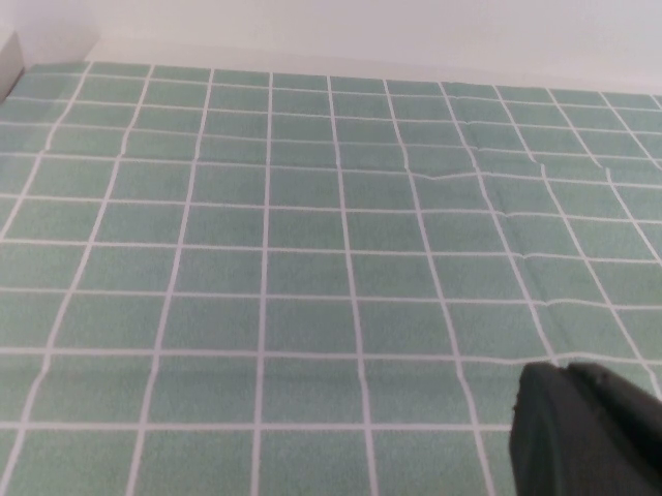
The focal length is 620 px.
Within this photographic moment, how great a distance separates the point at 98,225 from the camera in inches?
16.03

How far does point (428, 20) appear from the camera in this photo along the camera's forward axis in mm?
589

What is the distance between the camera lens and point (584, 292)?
37.5 cm

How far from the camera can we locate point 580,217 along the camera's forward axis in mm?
437

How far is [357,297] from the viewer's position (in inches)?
14.42

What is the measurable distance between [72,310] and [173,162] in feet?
0.524

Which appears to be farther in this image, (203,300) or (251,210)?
(251,210)

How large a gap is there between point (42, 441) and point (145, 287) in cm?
10.6

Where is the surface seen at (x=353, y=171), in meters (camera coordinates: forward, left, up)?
(0.474, -0.021, 0.063)

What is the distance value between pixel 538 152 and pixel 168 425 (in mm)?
362

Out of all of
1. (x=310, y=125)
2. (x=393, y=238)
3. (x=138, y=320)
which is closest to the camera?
(x=138, y=320)

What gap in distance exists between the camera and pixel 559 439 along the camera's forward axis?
3.33 inches

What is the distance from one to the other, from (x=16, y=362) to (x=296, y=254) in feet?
0.543

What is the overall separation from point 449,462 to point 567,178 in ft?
0.906

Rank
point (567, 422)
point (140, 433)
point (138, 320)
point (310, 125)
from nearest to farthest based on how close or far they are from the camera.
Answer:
point (567, 422) < point (140, 433) < point (138, 320) < point (310, 125)

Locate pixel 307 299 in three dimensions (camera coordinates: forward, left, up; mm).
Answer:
(363, 10, -26)

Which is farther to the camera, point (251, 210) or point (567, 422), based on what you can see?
point (251, 210)

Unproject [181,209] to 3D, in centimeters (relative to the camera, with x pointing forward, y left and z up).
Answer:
(42.6, 9.7, 3.1)

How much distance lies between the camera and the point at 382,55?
608 mm

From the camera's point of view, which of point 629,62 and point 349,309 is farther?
point 629,62

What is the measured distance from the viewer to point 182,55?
0.607m

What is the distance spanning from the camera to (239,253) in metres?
0.392

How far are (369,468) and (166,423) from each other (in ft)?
0.318
